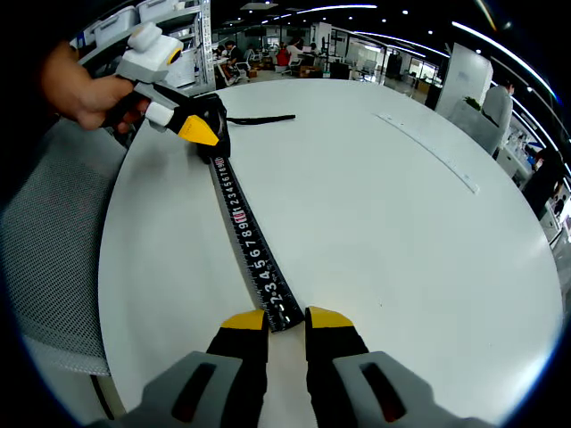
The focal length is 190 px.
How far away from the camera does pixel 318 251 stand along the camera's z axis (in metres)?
0.156

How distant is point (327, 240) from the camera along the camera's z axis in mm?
162

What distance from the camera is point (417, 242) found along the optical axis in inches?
6.37

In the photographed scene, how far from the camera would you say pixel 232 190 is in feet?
0.606

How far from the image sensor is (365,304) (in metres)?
0.127

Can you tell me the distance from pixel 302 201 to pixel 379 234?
84mm

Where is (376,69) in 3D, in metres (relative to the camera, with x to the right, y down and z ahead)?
(2.493, -4.334, 3.638)

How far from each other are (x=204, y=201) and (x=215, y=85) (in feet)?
3.336

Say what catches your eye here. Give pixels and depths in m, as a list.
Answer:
- blade (245, 232): 0.153 m

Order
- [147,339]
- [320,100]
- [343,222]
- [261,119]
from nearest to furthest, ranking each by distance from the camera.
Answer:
[147,339]
[343,222]
[261,119]
[320,100]

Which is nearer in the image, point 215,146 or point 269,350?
point 269,350

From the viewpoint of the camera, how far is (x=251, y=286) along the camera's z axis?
0.442 ft

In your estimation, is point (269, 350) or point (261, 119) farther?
point (261, 119)

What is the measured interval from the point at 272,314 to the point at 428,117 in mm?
796

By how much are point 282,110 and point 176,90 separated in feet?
0.738

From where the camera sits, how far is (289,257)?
0.152 metres

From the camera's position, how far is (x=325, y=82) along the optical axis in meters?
0.591

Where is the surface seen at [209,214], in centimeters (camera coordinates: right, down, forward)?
(-8.0, -0.6, 17.7)
